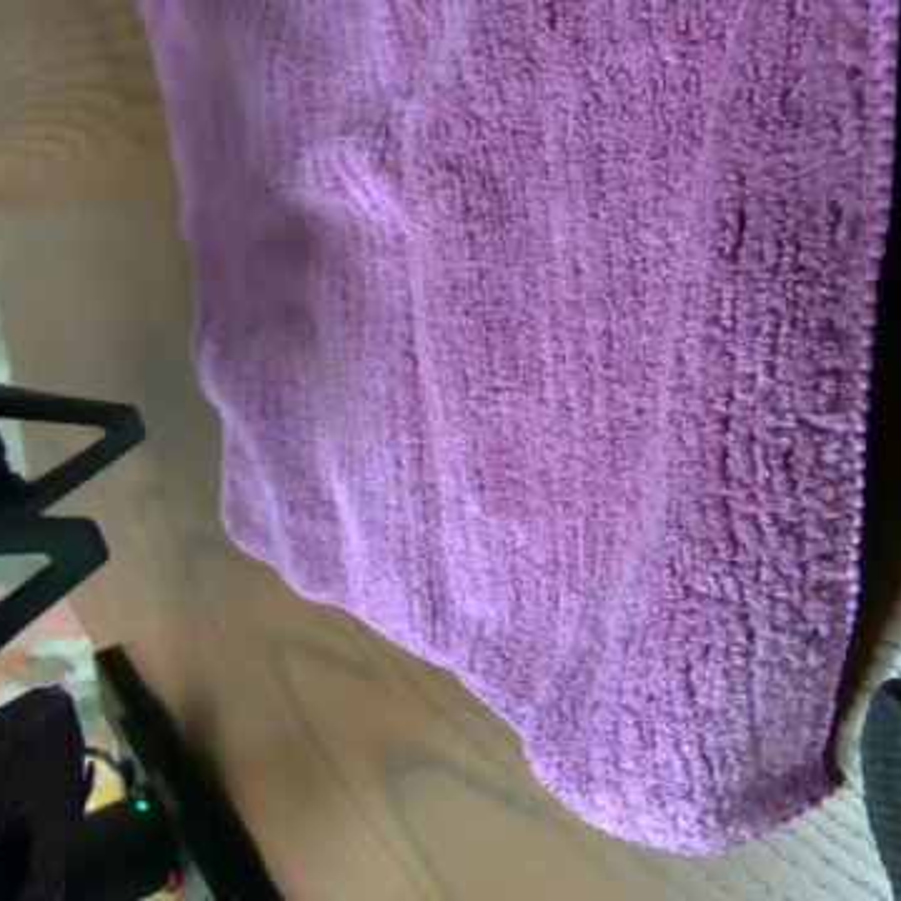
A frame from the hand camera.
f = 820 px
Wrist camera up/down from the gripper axis toward the purple cloth located at (534,201): up
the purple cloth located at (534,201) side relative to gripper (left/right): right
